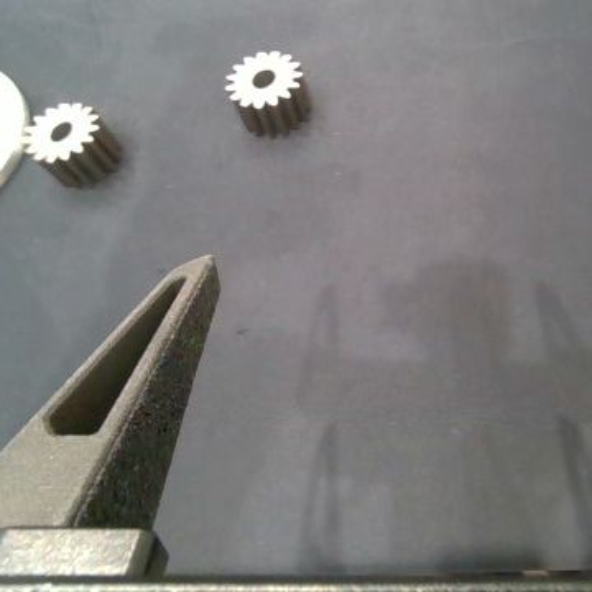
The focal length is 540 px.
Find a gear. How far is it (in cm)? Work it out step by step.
Location: (267, 89)
Edges: (251, 57), (291, 128)
Size in pixels = √((291 - 251)² + (128 - 57)²) = 81 px
Actual size ≈ 4.5 cm
Distance from the camera = focal length · actual size / size in pixels = 540 · 4.5 / 81 = 30.0 cm
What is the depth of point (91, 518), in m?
0.07
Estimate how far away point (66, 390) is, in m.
0.08
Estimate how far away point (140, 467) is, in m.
0.08
